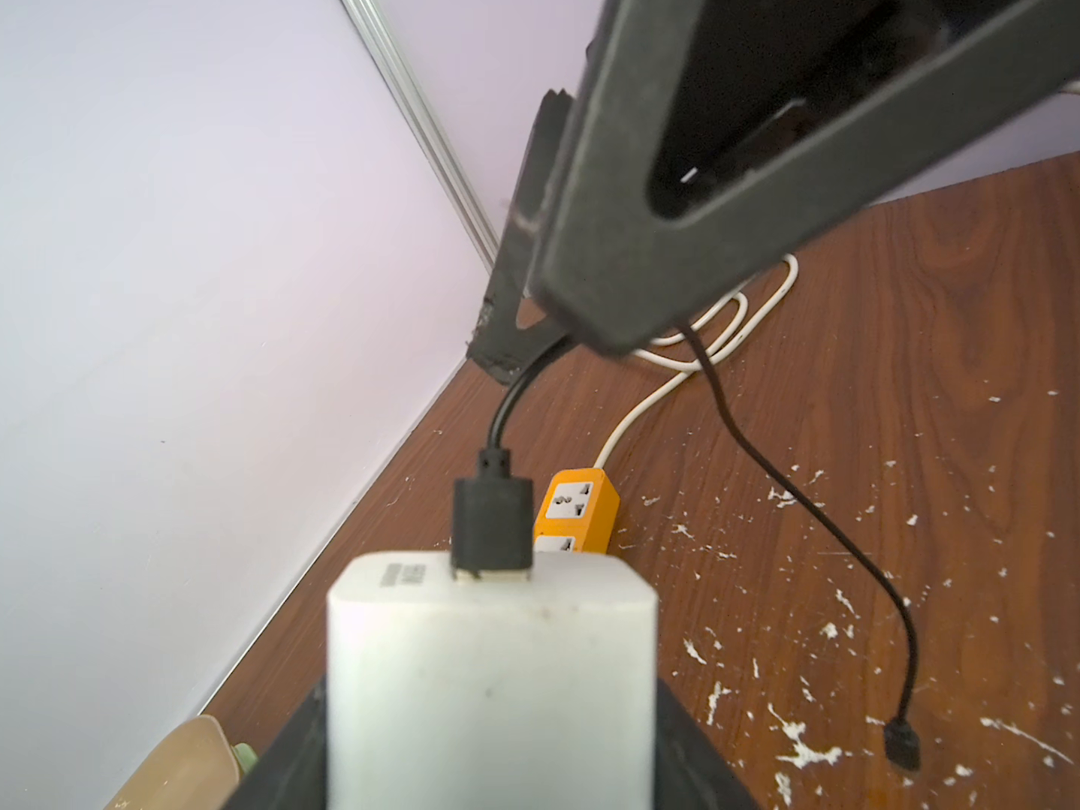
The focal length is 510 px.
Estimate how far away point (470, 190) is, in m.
0.79
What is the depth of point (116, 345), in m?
0.48
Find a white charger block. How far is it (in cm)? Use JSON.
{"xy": [492, 683], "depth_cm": 6.6}
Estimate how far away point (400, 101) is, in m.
0.73
